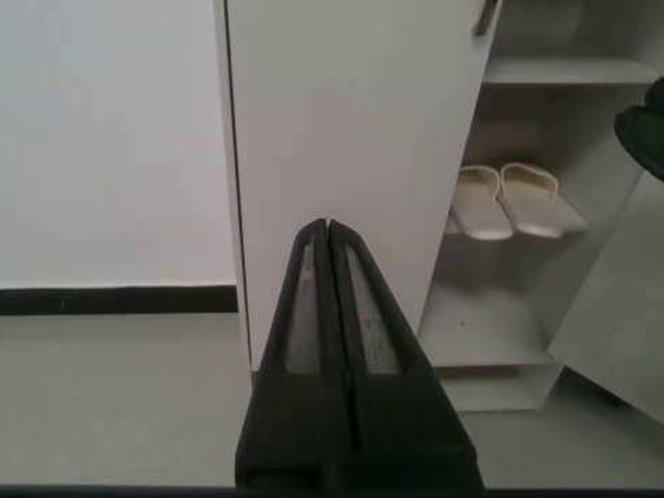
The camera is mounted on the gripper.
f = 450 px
- Can you tell if the surface at column 440, row 33 is more than 700 millimetres away from the camera? Write 1 for yes and 0 for no.
- 0
- Would the surface at column 187, row 473 be farther from the viewpoint than the surface at column 227, row 342? Write 1 for yes and 0 for no.
- 0
- distance from camera to the surface at column 6, row 357?
- I'd say 789 millimetres.
- how far away is the surface at column 541, row 82 from the camera in this shot
- 518 millimetres.
- From the surface at column 6, row 357, how far is the surface at column 162, row 233?
- Straight line: 378 millimetres.
- Is the surface at column 549, row 284 nearer than 1000 millimetres to the camera or not? Write 1 for yes and 0 for no.
- 1
